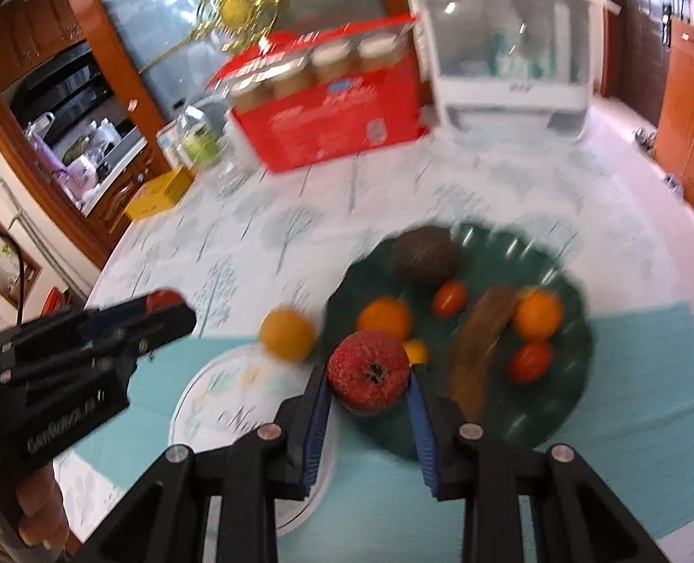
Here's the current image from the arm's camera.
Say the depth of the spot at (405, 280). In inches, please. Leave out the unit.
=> 11.0
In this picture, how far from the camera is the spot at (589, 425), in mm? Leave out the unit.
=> 176
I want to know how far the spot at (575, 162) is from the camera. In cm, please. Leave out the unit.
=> 34.9
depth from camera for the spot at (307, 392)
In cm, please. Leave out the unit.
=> 9.8
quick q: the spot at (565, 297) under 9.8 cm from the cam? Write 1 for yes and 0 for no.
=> 0
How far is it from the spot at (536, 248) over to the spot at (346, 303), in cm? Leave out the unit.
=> 19.6
